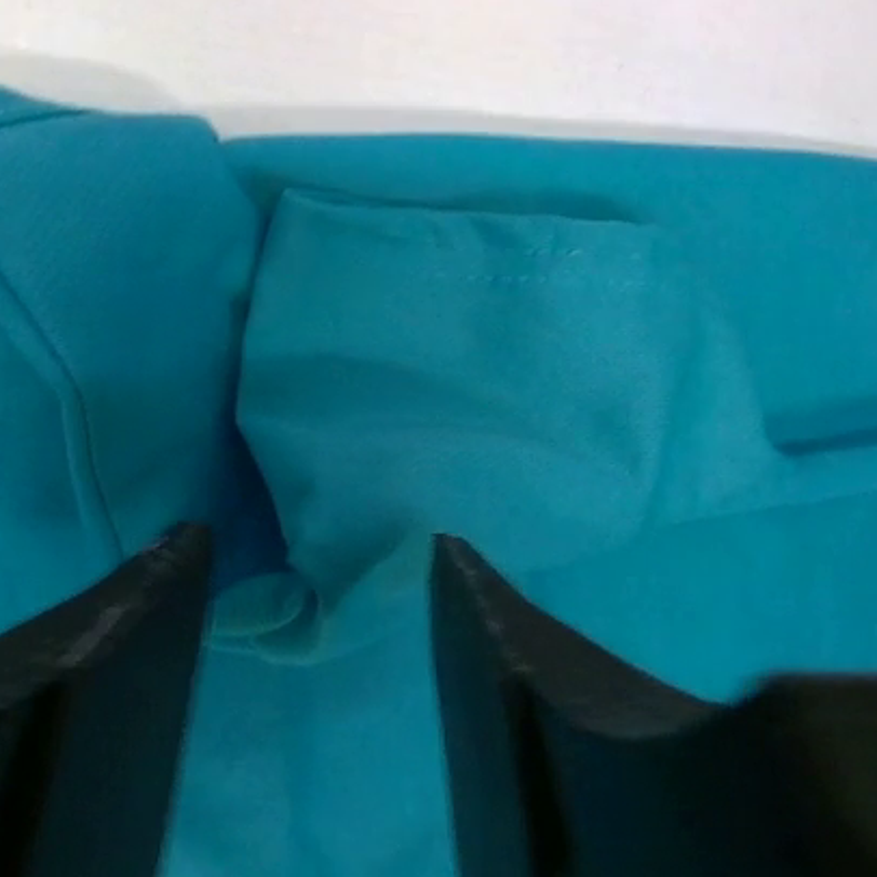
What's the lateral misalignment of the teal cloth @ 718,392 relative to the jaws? Right by 9.7 cm
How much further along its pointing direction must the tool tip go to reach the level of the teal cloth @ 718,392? 6.4 cm
